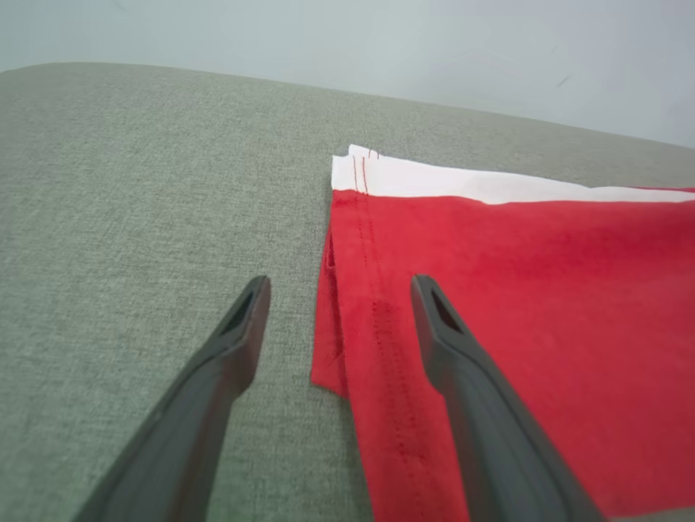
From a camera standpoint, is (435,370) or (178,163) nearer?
(435,370)

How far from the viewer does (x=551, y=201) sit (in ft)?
0.611

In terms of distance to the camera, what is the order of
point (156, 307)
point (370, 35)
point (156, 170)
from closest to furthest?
point (156, 307)
point (156, 170)
point (370, 35)

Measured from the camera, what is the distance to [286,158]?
0.192m

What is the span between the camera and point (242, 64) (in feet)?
1.314

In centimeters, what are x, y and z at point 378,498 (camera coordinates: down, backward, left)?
(6.3, -9.5, -0.8)

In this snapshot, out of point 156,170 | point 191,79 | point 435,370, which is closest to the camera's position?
point 435,370

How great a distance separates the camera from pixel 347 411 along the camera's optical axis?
0.112 m

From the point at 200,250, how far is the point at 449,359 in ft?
0.349

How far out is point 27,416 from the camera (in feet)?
0.316

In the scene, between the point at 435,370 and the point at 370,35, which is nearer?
the point at 435,370

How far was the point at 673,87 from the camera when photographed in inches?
16.57

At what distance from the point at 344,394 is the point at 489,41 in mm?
425

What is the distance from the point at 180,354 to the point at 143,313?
0.070 feet

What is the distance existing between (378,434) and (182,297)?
81 mm

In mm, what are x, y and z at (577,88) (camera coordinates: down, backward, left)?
(-208, -424, -276)

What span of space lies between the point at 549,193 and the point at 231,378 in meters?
0.189

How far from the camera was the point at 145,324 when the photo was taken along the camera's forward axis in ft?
0.389

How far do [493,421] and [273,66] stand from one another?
1.432ft

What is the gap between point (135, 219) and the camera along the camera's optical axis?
0.485 feet

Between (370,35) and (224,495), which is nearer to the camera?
(224,495)

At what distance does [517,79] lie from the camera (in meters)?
0.417

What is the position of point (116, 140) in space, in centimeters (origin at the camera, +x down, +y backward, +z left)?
(-6.5, -18.4, 12.5)
